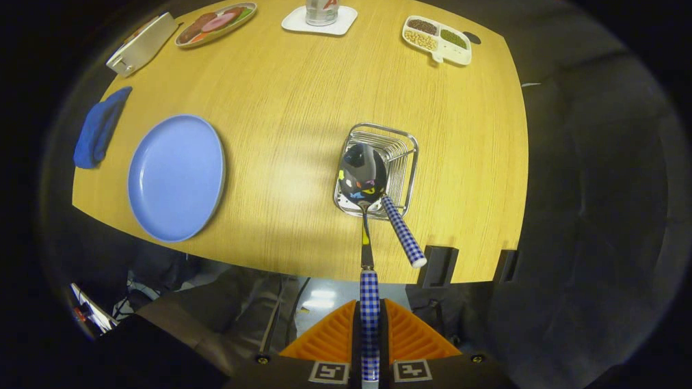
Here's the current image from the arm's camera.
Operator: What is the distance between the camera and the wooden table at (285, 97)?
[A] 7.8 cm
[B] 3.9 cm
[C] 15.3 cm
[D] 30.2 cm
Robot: [D]
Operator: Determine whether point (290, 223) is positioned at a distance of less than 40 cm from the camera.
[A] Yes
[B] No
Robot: [A]
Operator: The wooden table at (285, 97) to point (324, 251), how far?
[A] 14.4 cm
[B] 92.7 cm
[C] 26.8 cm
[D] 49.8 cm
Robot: [C]
